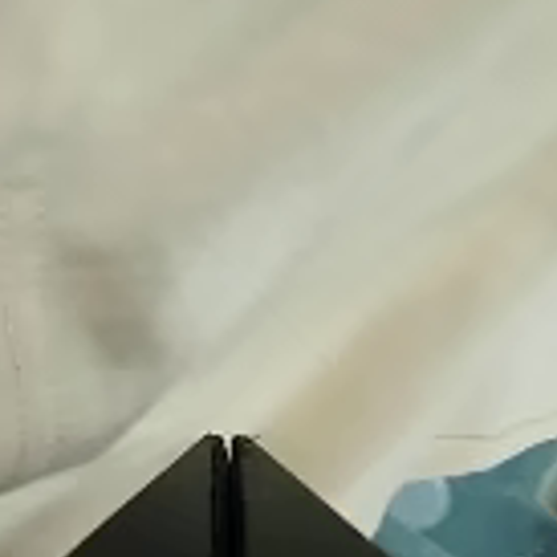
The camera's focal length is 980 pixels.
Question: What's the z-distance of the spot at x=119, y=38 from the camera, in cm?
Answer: 13.5cm

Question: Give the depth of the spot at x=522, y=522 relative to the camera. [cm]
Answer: 43.3cm

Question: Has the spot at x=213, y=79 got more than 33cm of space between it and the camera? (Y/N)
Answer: N

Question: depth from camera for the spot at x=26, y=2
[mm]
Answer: 122mm

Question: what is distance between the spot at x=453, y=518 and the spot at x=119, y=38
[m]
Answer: 0.273m

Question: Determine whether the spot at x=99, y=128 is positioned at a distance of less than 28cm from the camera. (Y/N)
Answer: Y

